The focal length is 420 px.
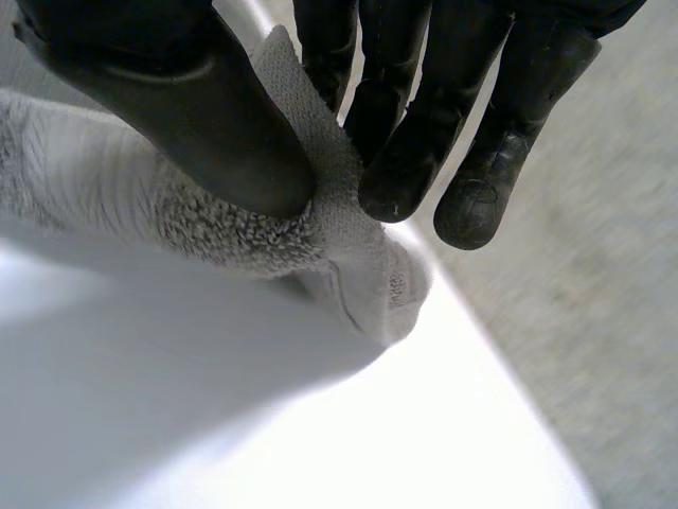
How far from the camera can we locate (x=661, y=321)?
1.563 feet

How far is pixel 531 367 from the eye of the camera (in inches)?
21.37

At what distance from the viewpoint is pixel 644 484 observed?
49.8 cm

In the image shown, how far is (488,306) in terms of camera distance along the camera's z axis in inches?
22.06

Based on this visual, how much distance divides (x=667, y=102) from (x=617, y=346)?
0.929 feet

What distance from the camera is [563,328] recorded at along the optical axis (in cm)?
52.3

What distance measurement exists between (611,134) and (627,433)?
0.359m

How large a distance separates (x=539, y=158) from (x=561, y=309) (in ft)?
0.625

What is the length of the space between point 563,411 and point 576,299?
5.81 inches

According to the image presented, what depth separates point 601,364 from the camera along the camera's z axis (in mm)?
507

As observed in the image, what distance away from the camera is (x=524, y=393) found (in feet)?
1.792

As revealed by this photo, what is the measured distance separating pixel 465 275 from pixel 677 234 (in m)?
0.237

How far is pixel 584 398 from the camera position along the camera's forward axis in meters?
0.519

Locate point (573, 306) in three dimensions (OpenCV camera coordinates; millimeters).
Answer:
(296, 70, 515)

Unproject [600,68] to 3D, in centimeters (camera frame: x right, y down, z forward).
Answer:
(30.8, -21.2, 48.1)

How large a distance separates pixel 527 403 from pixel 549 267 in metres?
0.172

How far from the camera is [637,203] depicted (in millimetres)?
477

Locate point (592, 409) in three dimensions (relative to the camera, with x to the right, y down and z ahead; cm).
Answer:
(32.1, 19.8, 51.6)
